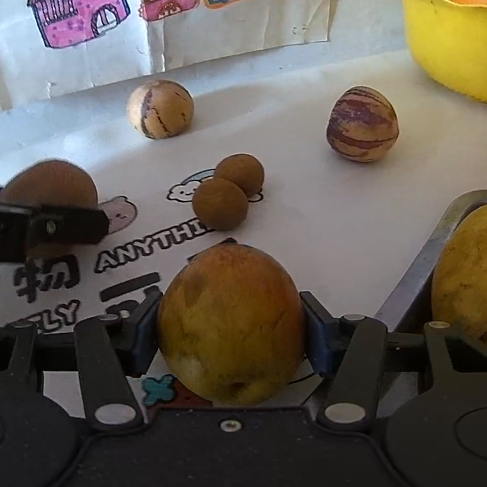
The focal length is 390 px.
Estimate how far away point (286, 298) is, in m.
0.107
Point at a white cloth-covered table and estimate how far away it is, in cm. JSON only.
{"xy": [332, 181], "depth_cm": 23.4}
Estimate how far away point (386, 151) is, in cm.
23.5
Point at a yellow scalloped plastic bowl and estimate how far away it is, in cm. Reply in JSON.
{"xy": [484, 55], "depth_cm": 25.3}
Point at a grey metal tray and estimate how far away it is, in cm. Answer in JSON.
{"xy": [426, 265], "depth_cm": 16.3}
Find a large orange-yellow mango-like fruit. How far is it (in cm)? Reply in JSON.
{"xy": [230, 317], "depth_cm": 10.0}
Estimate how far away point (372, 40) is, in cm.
38.4
